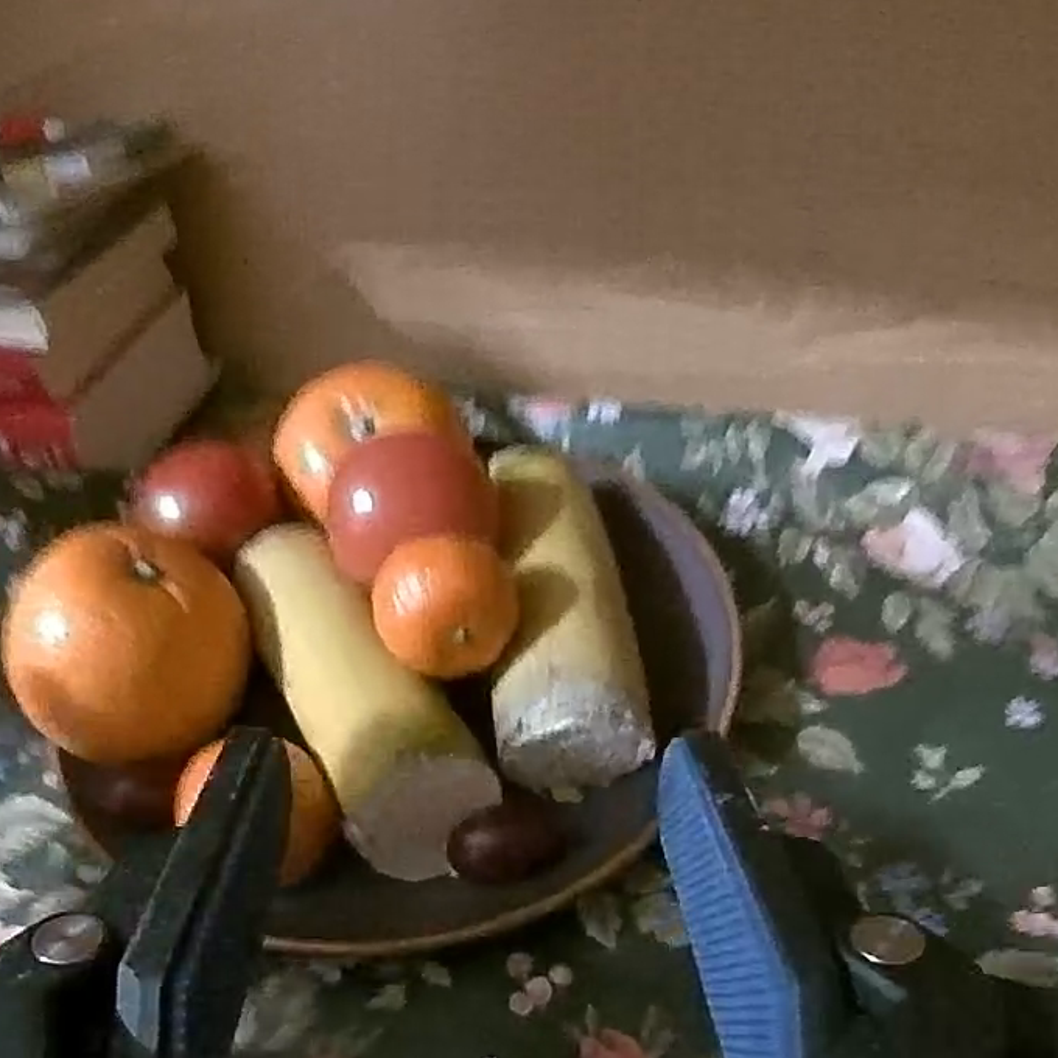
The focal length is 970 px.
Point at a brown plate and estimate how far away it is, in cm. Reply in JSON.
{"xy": [677, 584], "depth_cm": 27.2}
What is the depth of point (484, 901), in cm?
19.9
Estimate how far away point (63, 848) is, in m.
0.238
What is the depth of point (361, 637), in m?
0.240
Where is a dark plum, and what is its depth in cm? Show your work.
Position in the image: (506, 844)
Edge pixels: (453, 869), (556, 818)
Size in the image = sqrt((556 - 453)**2 + (869 - 818)**2) = 115 px
Real size ~ 2.6 cm
Distance = focal length * real size / size in the image = 970 * 2.6 / 115 = 21.9 cm
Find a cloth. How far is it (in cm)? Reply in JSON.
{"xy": [1043, 739], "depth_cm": 22.2}
